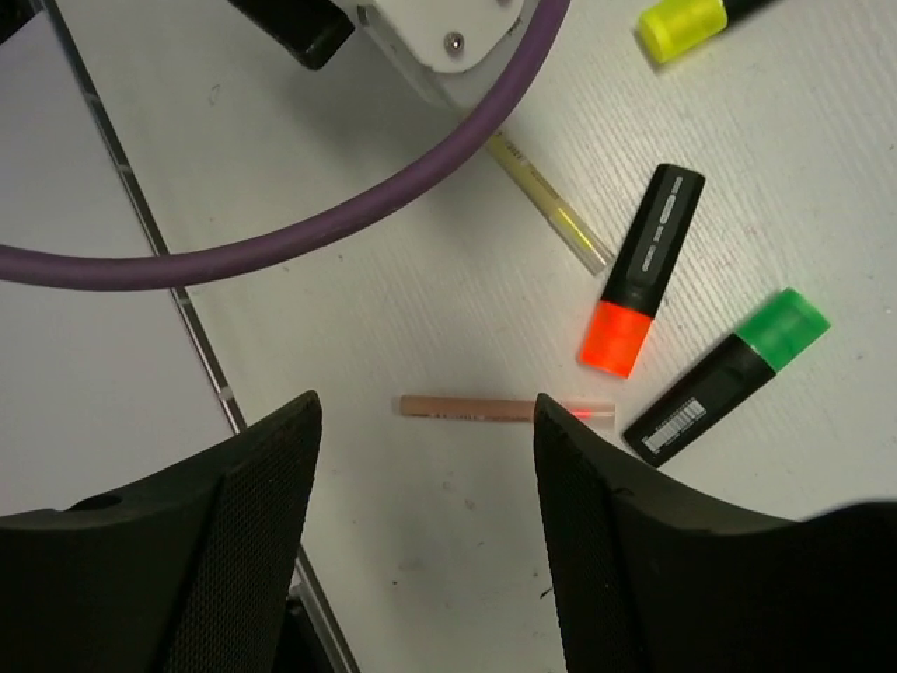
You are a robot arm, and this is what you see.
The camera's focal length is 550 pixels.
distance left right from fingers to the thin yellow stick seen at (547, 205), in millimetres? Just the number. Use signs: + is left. -56
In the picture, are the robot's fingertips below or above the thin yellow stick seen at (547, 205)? below
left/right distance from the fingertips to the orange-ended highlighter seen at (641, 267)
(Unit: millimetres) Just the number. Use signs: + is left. -98
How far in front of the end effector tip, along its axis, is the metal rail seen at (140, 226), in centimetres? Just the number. 19.4
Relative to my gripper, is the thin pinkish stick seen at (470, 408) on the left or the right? right
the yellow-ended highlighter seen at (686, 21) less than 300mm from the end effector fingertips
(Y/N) Y
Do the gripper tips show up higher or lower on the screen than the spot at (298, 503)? higher
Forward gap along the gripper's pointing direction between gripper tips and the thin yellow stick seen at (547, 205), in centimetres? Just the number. 15.3
